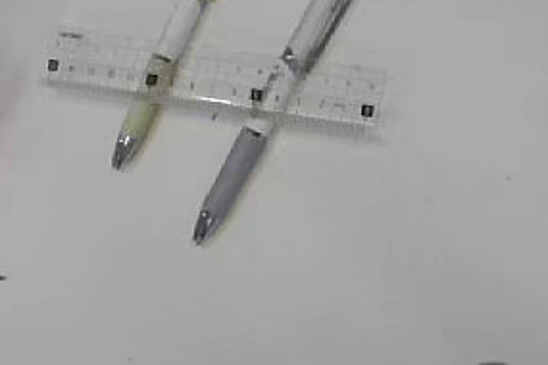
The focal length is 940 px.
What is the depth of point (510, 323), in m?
0.379
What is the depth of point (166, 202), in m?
0.426
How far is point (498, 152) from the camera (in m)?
0.391
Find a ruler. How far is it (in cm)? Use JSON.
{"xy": [100, 62], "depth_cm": 43.5}
